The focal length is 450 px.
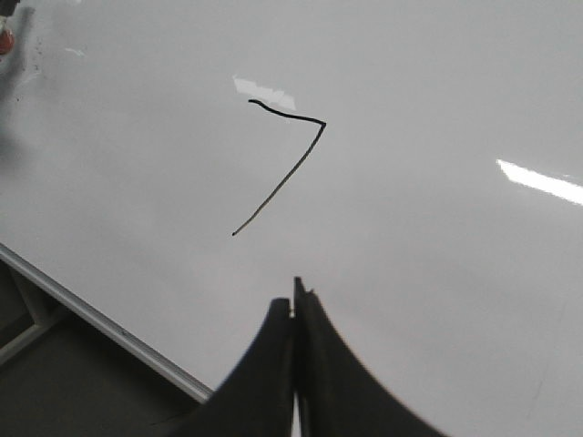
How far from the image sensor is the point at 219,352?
424 mm

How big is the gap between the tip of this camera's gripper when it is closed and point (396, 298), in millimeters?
251

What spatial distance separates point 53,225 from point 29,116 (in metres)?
0.133

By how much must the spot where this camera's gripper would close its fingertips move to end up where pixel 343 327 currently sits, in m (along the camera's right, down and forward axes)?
(0.042, 0.066, 0.252)

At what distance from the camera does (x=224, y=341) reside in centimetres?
42.1

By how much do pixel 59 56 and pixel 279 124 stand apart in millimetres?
293

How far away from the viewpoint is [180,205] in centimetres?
44.3

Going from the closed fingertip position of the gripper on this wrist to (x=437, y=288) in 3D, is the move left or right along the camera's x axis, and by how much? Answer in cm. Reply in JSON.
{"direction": "right", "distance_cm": 10.9}

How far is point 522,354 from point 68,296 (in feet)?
1.512

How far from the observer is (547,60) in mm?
311

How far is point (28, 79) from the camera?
536 mm

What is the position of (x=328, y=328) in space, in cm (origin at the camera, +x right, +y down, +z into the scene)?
(0.8, 2.5, 9.4)

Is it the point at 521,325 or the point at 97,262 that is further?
the point at 97,262

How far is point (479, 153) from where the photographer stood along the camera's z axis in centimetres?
32.9

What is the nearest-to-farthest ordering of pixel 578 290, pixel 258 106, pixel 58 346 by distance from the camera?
pixel 578 290 < pixel 258 106 < pixel 58 346

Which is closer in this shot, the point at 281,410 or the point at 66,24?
the point at 281,410

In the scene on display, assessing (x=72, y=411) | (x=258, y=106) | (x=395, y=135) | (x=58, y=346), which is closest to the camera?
(x=395, y=135)

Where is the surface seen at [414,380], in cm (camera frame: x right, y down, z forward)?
(9.6, 13.1, 34.5)

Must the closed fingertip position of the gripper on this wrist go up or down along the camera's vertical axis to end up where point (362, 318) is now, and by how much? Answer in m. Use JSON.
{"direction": "down", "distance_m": 0.057}

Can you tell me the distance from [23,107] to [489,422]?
578mm

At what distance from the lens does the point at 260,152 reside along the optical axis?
40.5 cm

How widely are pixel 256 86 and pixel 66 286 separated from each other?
0.323 meters

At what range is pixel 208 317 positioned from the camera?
16.93 inches

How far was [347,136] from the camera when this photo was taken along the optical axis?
37.2 cm

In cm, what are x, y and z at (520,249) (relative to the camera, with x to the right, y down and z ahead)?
(16.2, 2.9, 31.7)

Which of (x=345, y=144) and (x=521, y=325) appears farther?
(x=345, y=144)

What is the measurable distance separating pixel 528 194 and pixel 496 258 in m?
0.050
